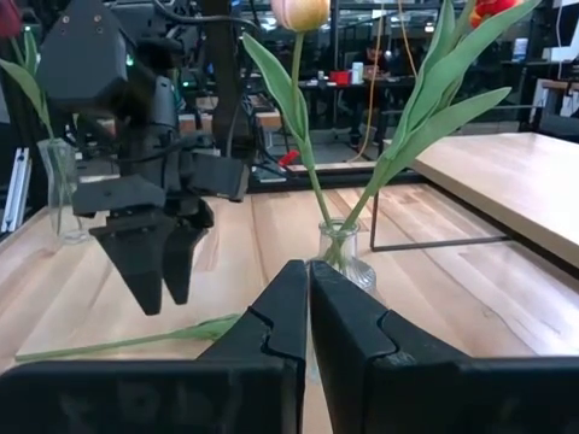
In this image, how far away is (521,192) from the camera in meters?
0.285

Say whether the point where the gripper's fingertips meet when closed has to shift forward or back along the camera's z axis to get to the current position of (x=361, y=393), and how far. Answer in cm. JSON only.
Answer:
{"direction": "back", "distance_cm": 4.7}

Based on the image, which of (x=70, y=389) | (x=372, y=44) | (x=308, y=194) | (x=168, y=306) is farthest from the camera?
(x=372, y=44)

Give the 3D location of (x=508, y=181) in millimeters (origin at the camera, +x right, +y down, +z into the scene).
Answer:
(172, -28, 311)

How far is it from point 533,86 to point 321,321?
4589 mm

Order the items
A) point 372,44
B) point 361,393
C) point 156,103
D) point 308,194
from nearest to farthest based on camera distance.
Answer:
point 361,393 → point 156,103 → point 308,194 → point 372,44

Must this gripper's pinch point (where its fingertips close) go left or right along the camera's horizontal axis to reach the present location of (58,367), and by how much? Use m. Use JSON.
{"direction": "left", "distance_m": 0.028}

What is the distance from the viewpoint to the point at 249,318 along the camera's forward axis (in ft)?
0.234

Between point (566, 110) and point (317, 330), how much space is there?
14.034ft

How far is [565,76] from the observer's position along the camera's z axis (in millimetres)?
3528

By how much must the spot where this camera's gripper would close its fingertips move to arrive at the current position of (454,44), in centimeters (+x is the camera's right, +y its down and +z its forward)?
(8.9, -11.9, 12.0)

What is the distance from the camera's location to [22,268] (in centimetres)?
47.8

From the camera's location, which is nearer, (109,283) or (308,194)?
(109,283)

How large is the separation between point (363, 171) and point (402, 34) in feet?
13.686

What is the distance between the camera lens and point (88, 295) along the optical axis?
42.2 centimetres

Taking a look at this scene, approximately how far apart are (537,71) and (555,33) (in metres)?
0.344

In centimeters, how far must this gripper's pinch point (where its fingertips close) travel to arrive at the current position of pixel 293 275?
1.8

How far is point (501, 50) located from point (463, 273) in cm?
453.6

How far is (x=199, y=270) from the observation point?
475mm

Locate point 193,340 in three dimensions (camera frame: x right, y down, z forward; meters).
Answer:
(-0.088, 0.113, 0.356)

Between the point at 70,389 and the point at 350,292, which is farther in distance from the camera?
the point at 350,292

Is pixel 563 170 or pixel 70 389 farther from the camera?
pixel 563 170

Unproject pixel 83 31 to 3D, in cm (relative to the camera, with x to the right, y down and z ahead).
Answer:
(-13.7, -12.3, 25.3)

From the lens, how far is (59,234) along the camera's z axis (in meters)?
0.550

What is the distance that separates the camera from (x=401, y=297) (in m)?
0.417

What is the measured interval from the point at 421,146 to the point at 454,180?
0.086 m

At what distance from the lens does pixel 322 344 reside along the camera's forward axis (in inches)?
3.36
